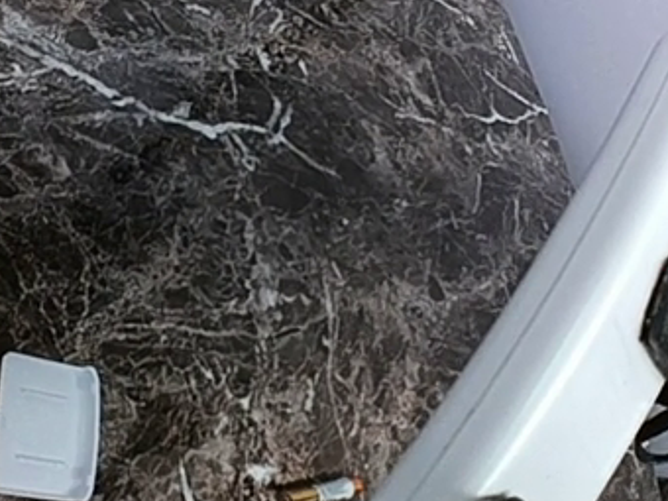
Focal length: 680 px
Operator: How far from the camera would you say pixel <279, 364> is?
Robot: Approximately 30.2 centimeters.
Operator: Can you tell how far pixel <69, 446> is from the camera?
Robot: Approximately 21.7 centimeters.
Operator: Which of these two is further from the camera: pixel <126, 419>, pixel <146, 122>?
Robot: Pixel <146, 122>.
